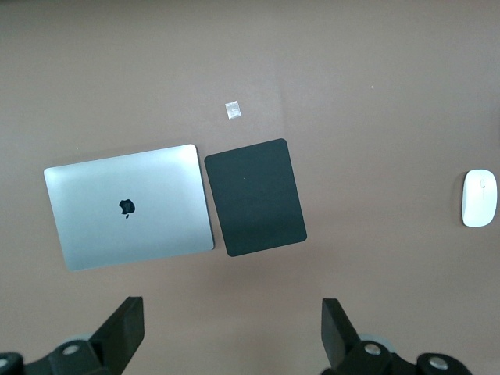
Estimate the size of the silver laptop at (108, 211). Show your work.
Physical size: about 30.3 cm
Opposite edges: (55, 221), (204, 196)
Apparent size = sqrt((204 - 55)^2 + (221 - 196)^2) = 151 px
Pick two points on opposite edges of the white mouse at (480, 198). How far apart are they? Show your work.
Physical size: about 10.9 cm
Opposite edges: (480, 169), (480, 226)
Apparent size = 226 - 169 = 57 px
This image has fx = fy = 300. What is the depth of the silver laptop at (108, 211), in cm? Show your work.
Depth = focal length * physical size / apparent size = 300 * 30.3 / 151 = 60.2 cm
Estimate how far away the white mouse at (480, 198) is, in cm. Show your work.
Depth = focal length * physical size / apparent size = 300 * 10.9 / 57 = 57.4 cm
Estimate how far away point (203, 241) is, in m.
0.596
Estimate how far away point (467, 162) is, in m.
0.580
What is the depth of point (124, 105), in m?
0.576
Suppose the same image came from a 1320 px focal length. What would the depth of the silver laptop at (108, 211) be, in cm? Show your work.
Depth = focal length * physical size / apparent size = 1320 * 30.3 / 151 = 264.9 cm
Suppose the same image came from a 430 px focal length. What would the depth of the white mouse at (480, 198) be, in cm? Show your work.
Depth = focal length * physical size / apparent size = 430 * 10.9 / 57 = 82.2 cm
